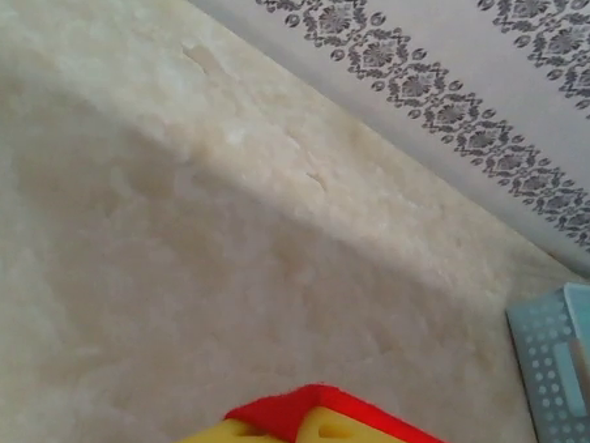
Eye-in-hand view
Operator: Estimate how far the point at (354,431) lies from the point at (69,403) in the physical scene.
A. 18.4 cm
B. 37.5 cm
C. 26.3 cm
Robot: C.
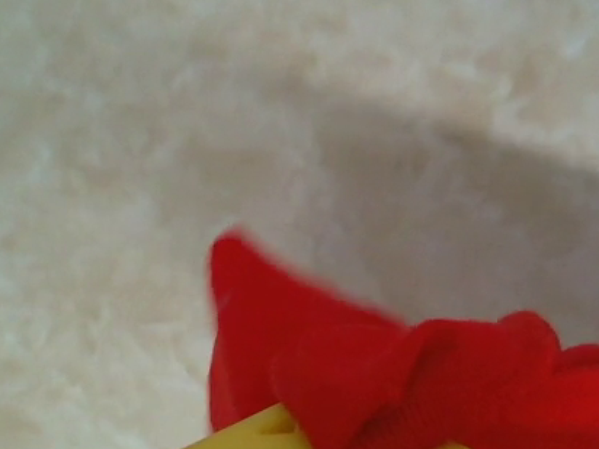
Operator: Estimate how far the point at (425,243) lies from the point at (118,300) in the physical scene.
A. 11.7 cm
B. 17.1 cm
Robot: B.
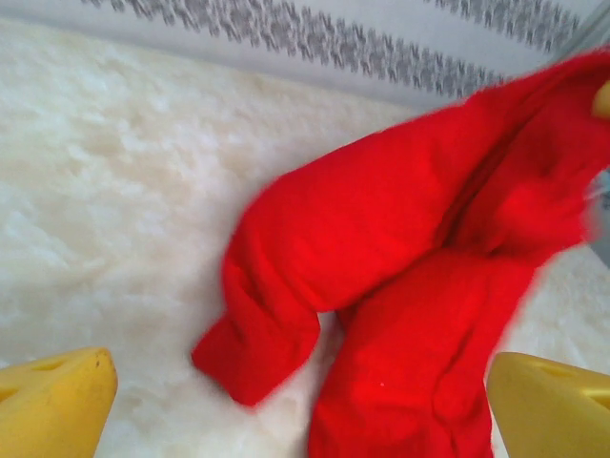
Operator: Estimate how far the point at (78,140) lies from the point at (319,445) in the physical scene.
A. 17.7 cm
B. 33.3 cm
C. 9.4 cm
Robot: B.
